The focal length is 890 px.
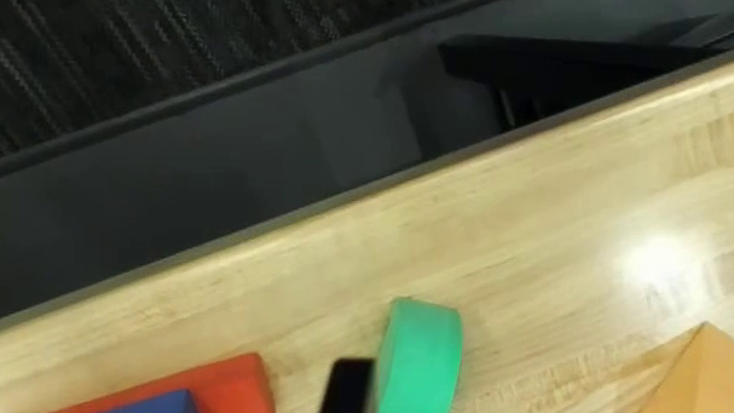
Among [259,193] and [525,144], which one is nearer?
[525,144]

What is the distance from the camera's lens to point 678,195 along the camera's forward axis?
0.496 meters

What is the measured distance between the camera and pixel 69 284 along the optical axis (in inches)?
59.29

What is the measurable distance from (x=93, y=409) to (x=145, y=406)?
4.7 cm

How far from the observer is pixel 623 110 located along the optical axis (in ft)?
1.593

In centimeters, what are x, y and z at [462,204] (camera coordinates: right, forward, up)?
(5.3, 48.6, 0.1)

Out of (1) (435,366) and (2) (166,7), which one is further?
(2) (166,7)

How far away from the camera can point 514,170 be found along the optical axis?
485 mm

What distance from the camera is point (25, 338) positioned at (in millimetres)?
475

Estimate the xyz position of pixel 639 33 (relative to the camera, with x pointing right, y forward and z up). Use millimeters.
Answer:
(468, 1517, 296)

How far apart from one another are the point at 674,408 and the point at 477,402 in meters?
0.115

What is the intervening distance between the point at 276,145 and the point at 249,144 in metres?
0.043

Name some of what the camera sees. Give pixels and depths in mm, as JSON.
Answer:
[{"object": "green half-round block", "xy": [422, 374], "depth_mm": 463}, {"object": "orange wedge", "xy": [697, 412], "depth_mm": 470}]

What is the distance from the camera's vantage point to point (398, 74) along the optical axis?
148.9cm

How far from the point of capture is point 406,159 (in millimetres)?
1516

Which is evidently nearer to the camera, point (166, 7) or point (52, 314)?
point (52, 314)

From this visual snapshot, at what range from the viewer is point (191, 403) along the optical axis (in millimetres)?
452

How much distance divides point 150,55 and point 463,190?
105.5 cm
